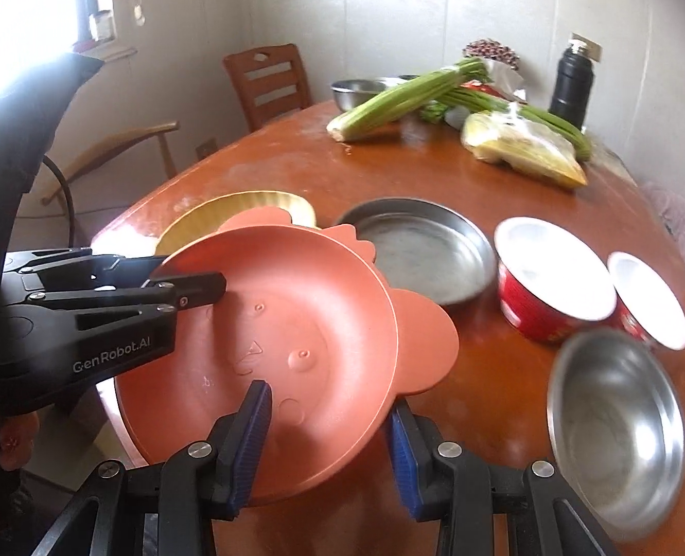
the surface at x=138, y=153 camera depth: 861mm
further back: the surface at x=588, y=235 or the surface at x=277, y=344: The surface at x=588, y=235
estimated depth of the surface at x=351, y=160: 418mm
range to the surface at x=284, y=66: 1151mm
true distance the surface at x=547, y=169 to the surface at x=588, y=235: 125mm
nearer to lens (the surface at x=547, y=169 / the surface at x=432, y=140): The surface at x=547, y=169
